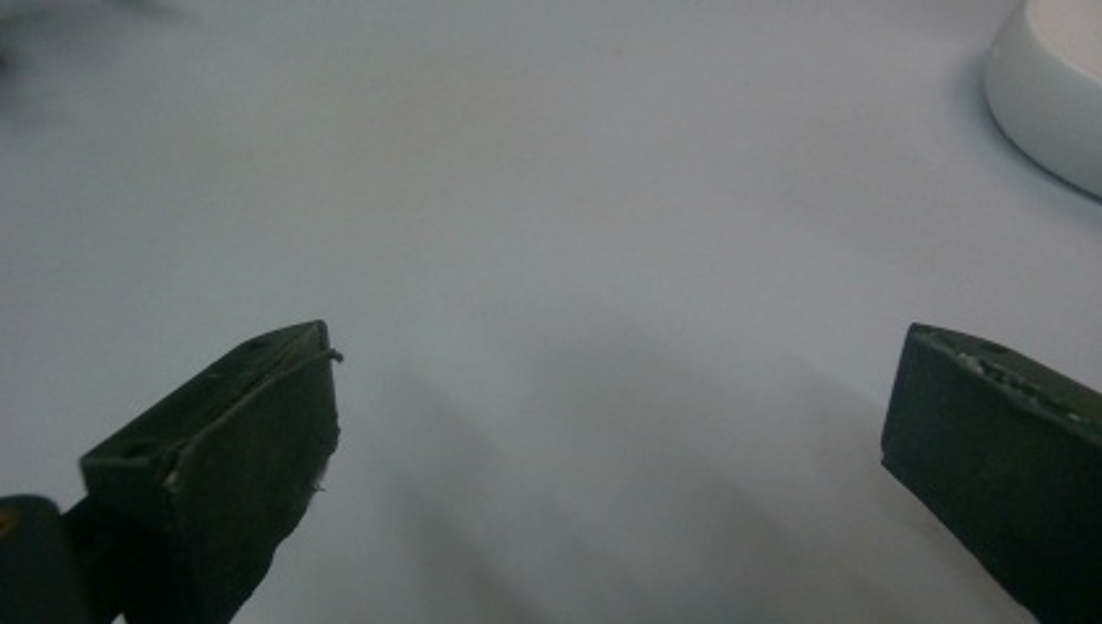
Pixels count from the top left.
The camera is 5 inches above the work surface.
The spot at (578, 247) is 0 inches above the work surface.
